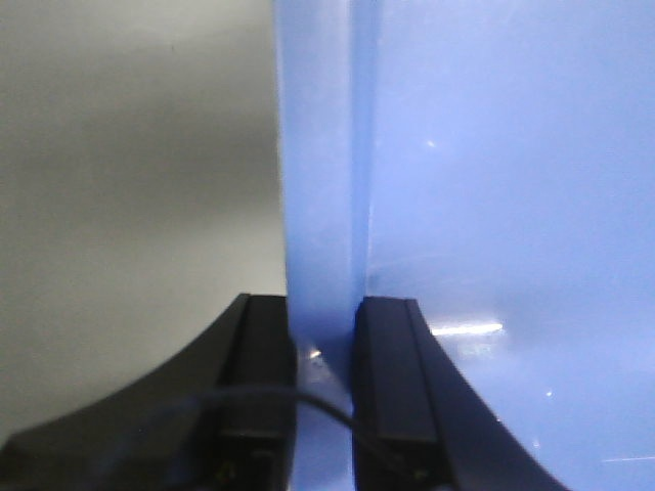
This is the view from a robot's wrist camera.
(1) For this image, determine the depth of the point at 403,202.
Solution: 14.0 cm
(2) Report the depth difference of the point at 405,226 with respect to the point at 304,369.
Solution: 4.0 cm
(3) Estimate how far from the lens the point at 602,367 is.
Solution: 15.9 cm
